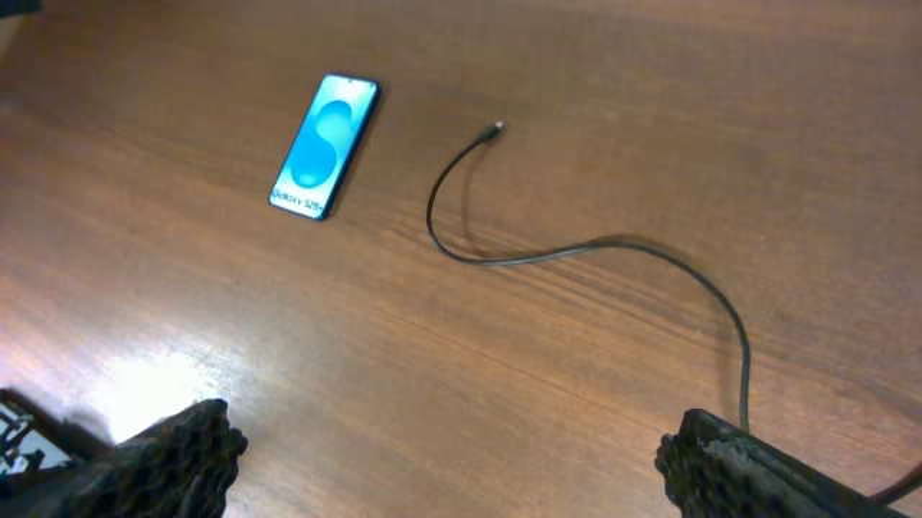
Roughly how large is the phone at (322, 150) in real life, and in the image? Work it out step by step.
Real span ≈ 15.8 cm
Opposite edges: (296, 212), (353, 78)
Span in pixels = √((353 − 296)² + (212 − 78)²) = 146 px
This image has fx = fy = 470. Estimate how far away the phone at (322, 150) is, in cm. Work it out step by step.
Distance = focal length × real span ÷ span in pixels = 470 × 15.8 ÷ 146 = 50.9 cm
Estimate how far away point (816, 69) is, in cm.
37.8
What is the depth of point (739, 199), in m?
0.369
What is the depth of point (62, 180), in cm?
61.5
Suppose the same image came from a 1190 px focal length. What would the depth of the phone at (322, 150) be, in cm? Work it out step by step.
Distance = focal length × real span ÷ span in pixels = 1190 × 15.8 ÷ 146 = 128.8 cm
